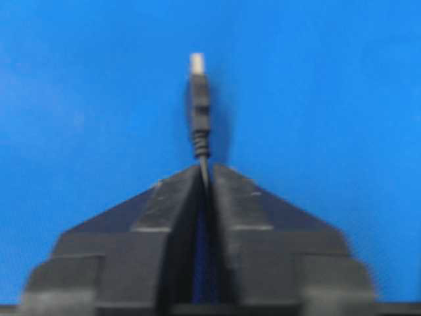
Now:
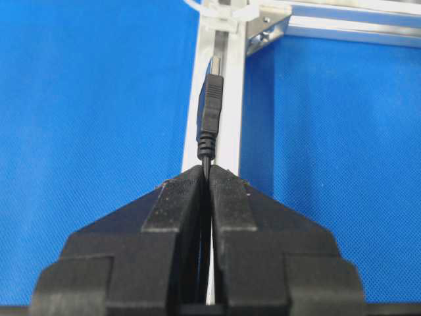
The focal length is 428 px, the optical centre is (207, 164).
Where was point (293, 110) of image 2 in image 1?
out of view
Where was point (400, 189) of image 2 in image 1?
out of view
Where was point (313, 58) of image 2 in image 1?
out of view
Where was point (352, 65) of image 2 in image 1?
out of view
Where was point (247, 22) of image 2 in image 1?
out of view
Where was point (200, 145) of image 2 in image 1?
moved
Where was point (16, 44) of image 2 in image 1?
out of view
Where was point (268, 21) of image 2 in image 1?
out of view
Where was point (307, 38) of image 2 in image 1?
out of view
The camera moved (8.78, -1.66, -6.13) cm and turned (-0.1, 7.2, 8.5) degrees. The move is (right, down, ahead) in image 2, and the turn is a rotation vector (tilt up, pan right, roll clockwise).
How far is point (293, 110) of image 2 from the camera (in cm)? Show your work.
Same point in image 1: out of view, so can't triangulate
Depth ≈ 26.7 cm
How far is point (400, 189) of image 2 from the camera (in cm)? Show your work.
Same point in image 1: out of view, so can't triangulate
Depth ≈ 24.4 cm
